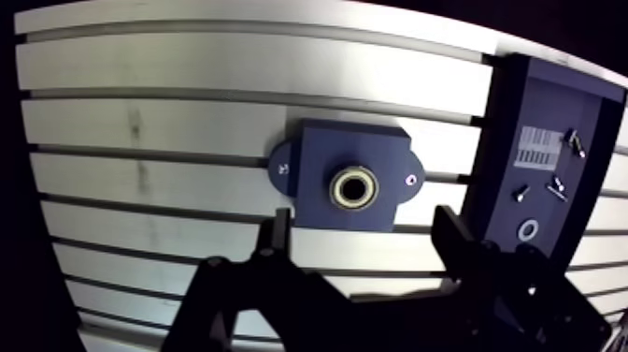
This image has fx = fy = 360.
### Which object lies further away from the lens, the dark tray located at (495, 140) or the washer located at (529, 228)? Use a full sentence.
In this photo, of the dark tray located at (495, 140) and the washer located at (529, 228), the more distant one is the washer.

### Find out if the dark blue housing located at (319, 154) is farther than 40 cm from the camera
(Y/N)
N

### How far is the point at (125, 155) from me, looking through this camera? A rough figure will do. Use a full sentence.
The point at (125, 155) appears at a camera distance of 27 cm.

### Compute the depth of the point at (112, 131) in camera coordinates. A rough figure will do. Tell me briefly.
The point at (112, 131) is at a depth of 26 cm.

### Estimate depth: the point at (31, 94). A rough figure will do. Use a full sentence.
In camera coordinates, the point at (31, 94) has a depth of 25 cm.

### distance from camera to the point at (319, 154)? A rough figure will do. Use a full sentence.
The distance from the camera to the point at (319, 154) is 24 cm.

### At what distance from the camera does the point at (480, 138) appear? A rough figure will do. Use a full sentence.
The range from the camera to the point at (480, 138) is 26 cm.

### What's the as-the-crow-flies distance from the dark blue housing located at (319, 154) to the dark tray located at (495, 140)? A rough figure will do. Use a full sentence.
The distance separating the dark blue housing located at (319, 154) and the dark tray located at (495, 140) is roughly 14 cm.

